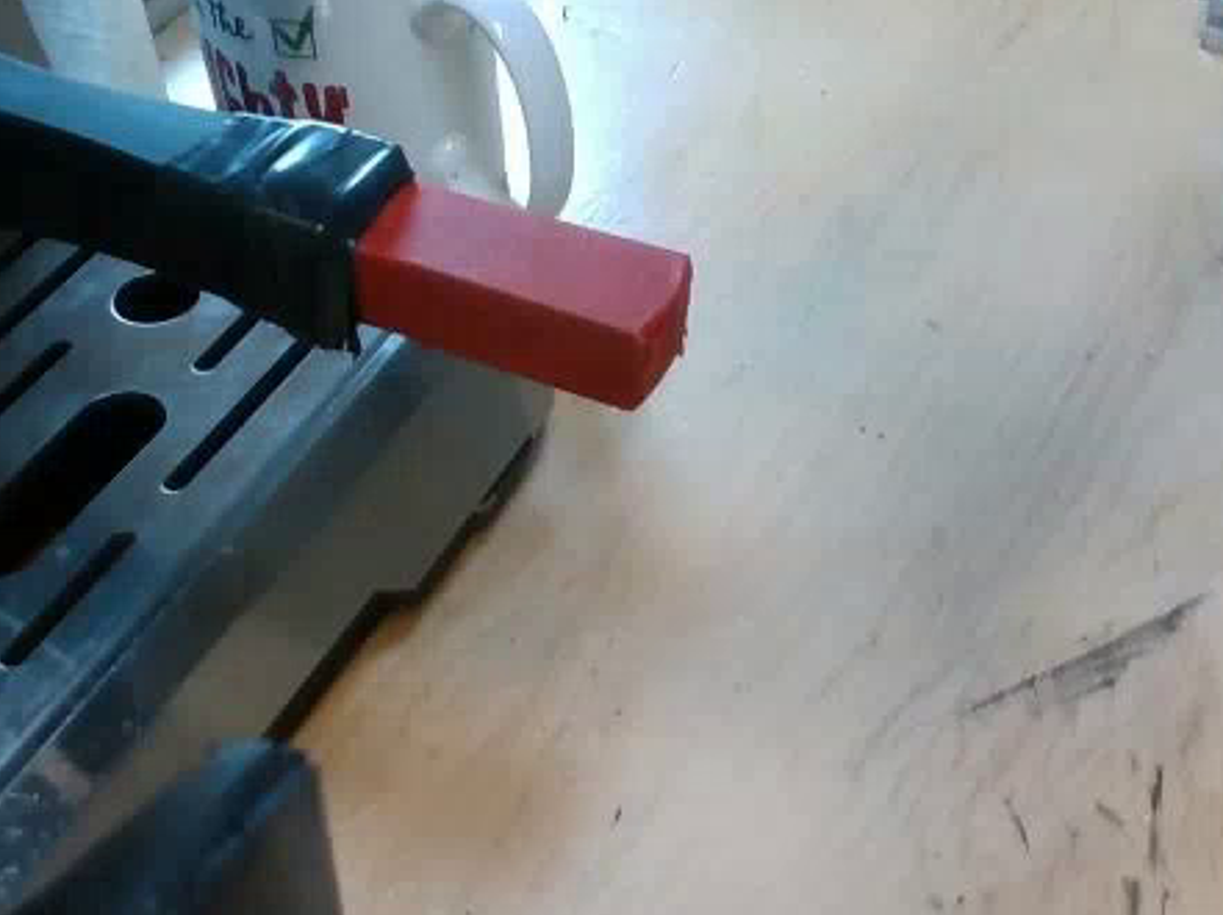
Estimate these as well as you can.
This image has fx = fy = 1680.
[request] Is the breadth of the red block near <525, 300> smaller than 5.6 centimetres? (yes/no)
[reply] yes
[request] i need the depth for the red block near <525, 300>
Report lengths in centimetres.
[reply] I'd estimate 24 centimetres.
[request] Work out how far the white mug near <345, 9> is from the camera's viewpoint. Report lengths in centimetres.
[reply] Close to 43 centimetres.
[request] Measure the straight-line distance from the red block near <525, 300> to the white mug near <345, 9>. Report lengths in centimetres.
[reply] My estimate is 23 centimetres.
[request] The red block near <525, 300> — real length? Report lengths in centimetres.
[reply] It measures roughly 5 centimetres.
